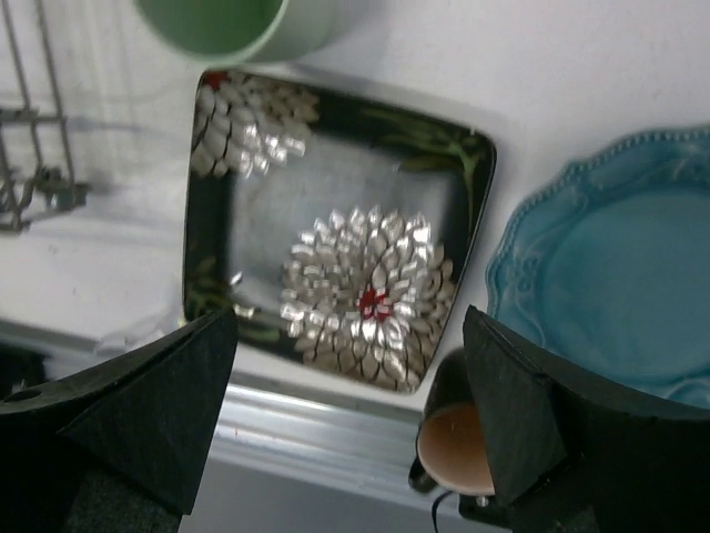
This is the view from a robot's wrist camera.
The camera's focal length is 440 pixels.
(1) Select the object farther from the gripper's fingertips: the black plate at pixel 391,158 or the teal plate at pixel 597,277.
Solution: the teal plate
(2) To withdraw sideways from the pale green cup at pixel 217,32, should the gripper move to the left or to the right?
Solution: right
(3) Which way does the pale green cup at pixel 217,32 have to go in the picture to reach the black plate at pixel 391,158? Up or down?
Solution: down
